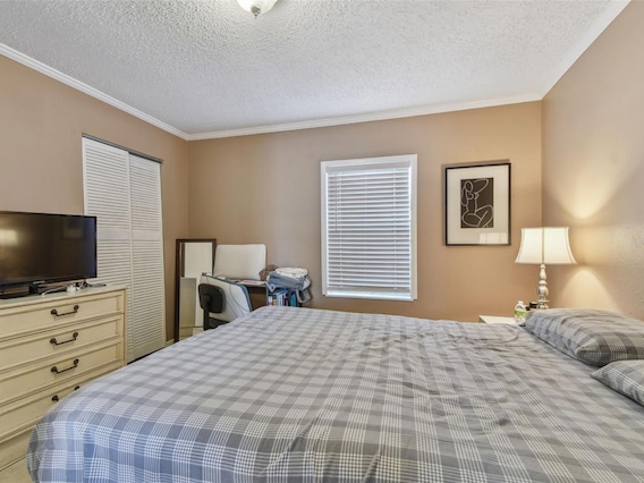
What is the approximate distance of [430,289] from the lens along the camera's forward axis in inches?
128

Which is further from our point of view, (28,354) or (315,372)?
(28,354)

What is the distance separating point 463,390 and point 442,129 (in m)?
2.70

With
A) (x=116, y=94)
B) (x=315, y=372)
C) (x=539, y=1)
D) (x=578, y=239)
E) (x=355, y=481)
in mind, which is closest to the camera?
(x=355, y=481)

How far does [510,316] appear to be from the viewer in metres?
3.05

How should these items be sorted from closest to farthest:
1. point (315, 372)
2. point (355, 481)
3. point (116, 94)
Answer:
point (355, 481) → point (315, 372) → point (116, 94)

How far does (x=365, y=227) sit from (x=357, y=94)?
1.32 meters

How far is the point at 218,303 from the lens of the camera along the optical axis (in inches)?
117

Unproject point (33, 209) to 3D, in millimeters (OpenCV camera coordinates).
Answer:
(-2185, -245, 2269)

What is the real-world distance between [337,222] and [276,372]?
235 cm

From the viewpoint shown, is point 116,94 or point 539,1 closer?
point 539,1

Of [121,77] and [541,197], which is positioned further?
[541,197]

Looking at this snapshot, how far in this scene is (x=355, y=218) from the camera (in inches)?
136

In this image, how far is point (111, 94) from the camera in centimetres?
279

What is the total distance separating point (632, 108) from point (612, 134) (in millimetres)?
190

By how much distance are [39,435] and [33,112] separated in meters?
2.41

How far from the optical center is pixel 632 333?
133cm

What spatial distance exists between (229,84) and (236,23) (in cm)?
79

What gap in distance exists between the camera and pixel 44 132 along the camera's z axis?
2.35m

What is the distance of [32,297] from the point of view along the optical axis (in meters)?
1.93

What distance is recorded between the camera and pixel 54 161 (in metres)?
2.42

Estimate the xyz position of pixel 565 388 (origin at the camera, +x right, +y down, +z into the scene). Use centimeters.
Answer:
(89, 54, 119)

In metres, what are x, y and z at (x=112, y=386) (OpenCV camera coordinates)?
(-0.78, 0.53, 1.12)
